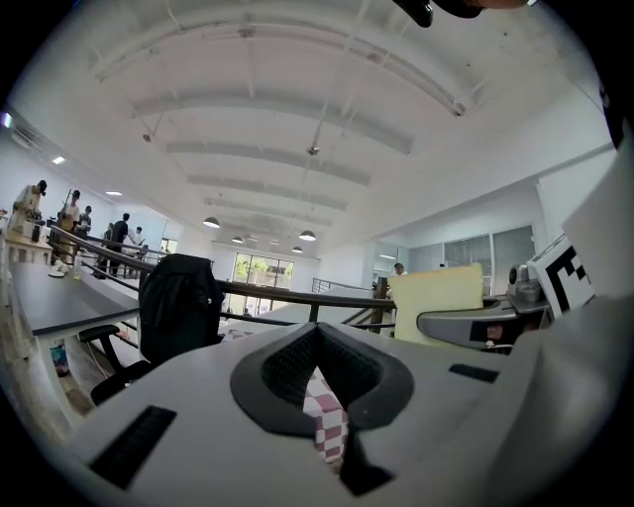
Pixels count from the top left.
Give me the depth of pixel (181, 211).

Maybe 4.321 m.

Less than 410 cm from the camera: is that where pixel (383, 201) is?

yes

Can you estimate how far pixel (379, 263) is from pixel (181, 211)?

Around 7.096 m.

